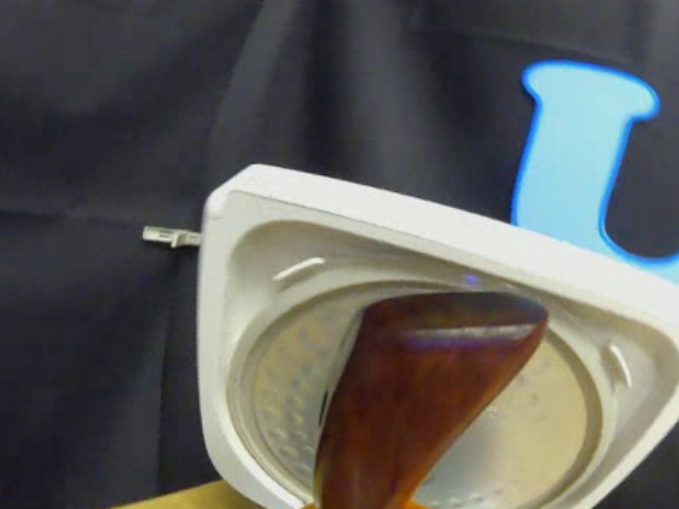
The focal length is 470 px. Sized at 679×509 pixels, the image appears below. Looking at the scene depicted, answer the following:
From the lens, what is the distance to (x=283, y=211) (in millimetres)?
168

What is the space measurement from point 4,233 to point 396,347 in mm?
834

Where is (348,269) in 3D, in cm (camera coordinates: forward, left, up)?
(17.7, -0.4, -0.7)

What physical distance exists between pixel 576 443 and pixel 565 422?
16 millimetres

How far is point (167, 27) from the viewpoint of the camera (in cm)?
72.6

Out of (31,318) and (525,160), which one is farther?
(31,318)

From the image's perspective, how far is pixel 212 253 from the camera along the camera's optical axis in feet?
0.59

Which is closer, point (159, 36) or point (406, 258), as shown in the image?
point (406, 258)

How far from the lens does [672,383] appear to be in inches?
5.81

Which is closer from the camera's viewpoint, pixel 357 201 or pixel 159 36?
pixel 357 201

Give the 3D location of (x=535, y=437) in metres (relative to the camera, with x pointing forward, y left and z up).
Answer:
(0.181, -0.091, -0.095)

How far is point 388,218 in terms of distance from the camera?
0.542 ft

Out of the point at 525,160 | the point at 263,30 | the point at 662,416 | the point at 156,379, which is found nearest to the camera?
the point at 662,416

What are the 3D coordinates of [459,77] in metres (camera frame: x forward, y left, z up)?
(0.551, -0.155, 0.273)

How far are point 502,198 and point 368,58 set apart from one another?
30.6 centimetres

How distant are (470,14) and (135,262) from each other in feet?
2.58

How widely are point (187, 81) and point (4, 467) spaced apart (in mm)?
907

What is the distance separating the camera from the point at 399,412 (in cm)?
7.8

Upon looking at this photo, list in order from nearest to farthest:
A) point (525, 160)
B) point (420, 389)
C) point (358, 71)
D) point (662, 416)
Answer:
point (420, 389) < point (662, 416) < point (525, 160) < point (358, 71)

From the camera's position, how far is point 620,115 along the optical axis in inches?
17.51

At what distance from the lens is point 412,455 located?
0.263 feet

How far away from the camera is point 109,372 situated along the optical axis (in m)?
0.81

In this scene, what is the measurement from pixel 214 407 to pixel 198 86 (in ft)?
2.42
